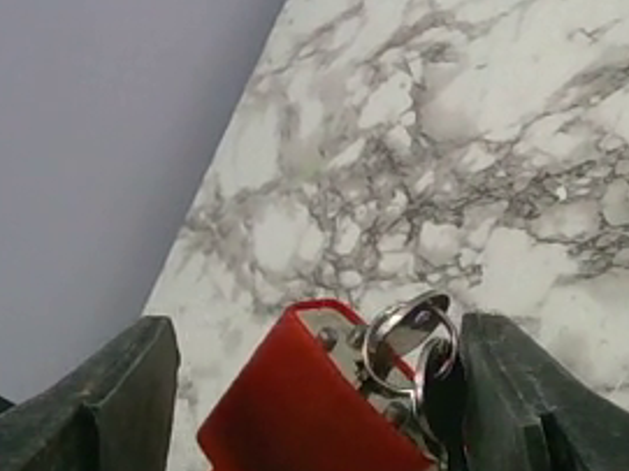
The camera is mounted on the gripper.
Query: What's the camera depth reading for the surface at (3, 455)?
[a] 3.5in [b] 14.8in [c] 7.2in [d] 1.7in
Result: a
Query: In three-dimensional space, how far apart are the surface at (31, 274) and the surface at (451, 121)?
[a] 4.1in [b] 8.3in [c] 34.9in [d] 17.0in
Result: d
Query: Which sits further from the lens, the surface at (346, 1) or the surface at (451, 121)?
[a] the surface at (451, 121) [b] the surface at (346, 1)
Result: b
